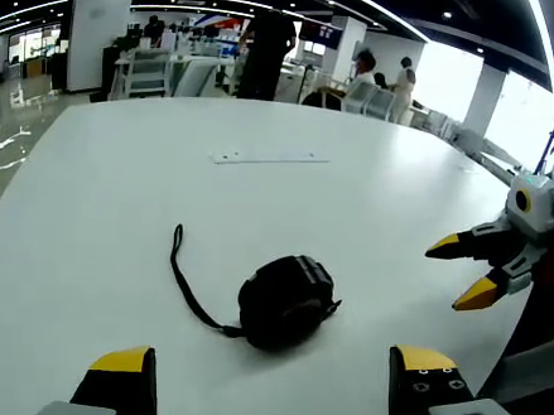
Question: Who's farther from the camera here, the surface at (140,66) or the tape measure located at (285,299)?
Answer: The surface at (140,66).

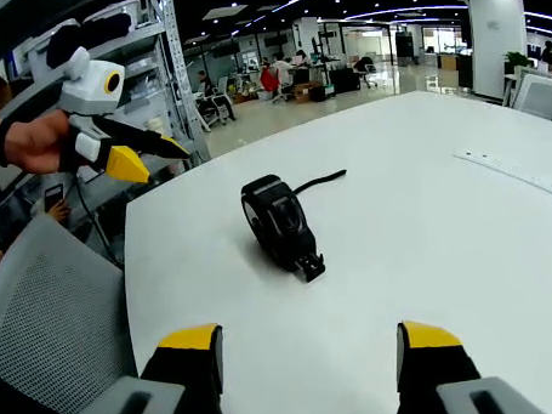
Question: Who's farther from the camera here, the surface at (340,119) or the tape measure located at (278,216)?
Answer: The surface at (340,119).

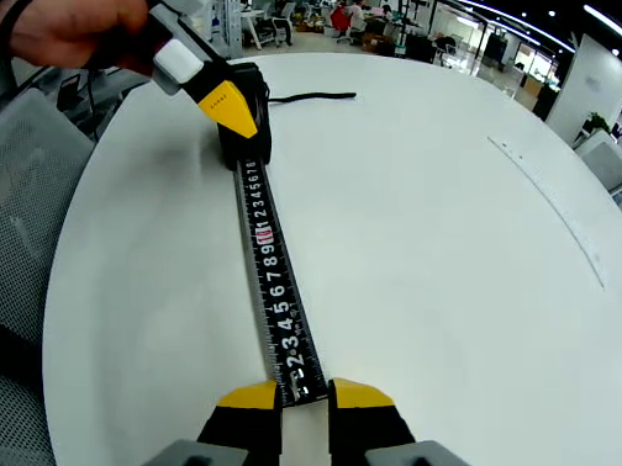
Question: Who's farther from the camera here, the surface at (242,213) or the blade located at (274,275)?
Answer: The surface at (242,213).

